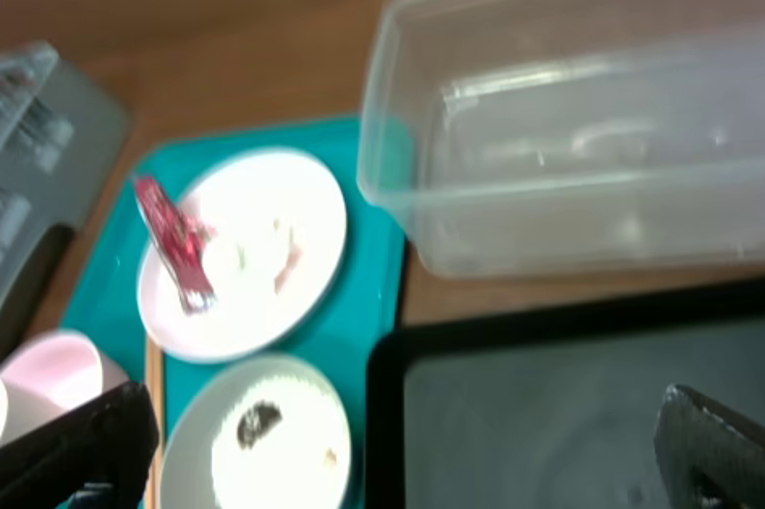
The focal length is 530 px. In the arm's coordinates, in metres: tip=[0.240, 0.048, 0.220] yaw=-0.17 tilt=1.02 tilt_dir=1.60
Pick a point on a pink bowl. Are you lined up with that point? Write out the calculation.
Pink bowl: pixel (57, 367)
Spot straight below the gripper: (531, 500)
Error right in the image: about -0.351 m
Error up in the image: about 0.093 m
Image right, in the arm's axes = (cos(yaw), sin(yaw)) = (cos(-0.17), sin(-0.17)) = (0.986, -0.169)
Image up, in the arm's axes = (-sin(yaw), cos(yaw)) = (0.169, 0.986)
Move = error right * image right + error up * image up = -0.351 * (0.986, -0.169) + 0.093 * (0.169, 0.986) = (-0.330, 0.151) m
Goal = tip + move = (0.240, 0.048) + (-0.330, 0.151) = (-0.090, 0.199) m
Distance to move = sqrt((-0.330)^2 + 0.151^2) = 0.363 m
Lined up (within 0.02 m)? 0.363 >= 0.02, so no
